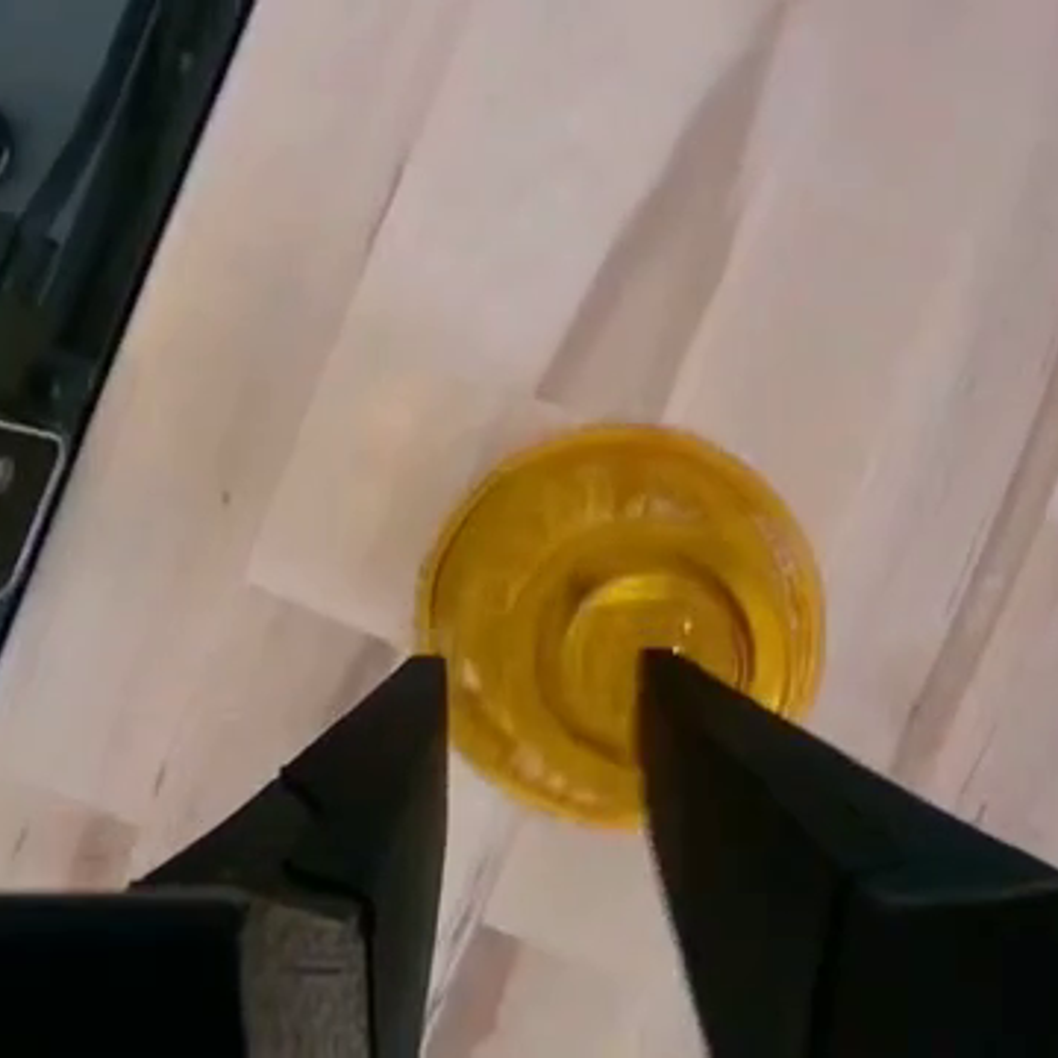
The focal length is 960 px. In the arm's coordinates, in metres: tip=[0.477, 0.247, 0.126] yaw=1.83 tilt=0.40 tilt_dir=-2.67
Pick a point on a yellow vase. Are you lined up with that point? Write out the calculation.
Yellow vase: at (624, 548)
Going straight down, the gripper lands at: (548, 683)
Gap right in the picture ~ 0.009 m
Gap up in the picture ~ 0.016 m
Picture right, in the arm's axes = (cos(yaw), sin(yaw)) = (cos(1.83), sin(1.83)) = (-0.256, 0.967)
Picture up, in the arm's axes = (-sin(yaw), cos(yaw)) = (-0.967, -0.256)
Move = gap right * picture right + gap up * picture up = 0.009 * (-0.256, 0.967) + 0.016 * (-0.967, -0.256) = (-0.018, 0.005) m
New position = tip + move = (0.477, 0.247) + (-0.018, 0.005) = (0.459, 0.252) m
Distance to move = sqrt((-0.018)**2 + 0.005**2) = 0.019 m
Lined up (within 0.02 m)? 0.019 < 0.02, so yes
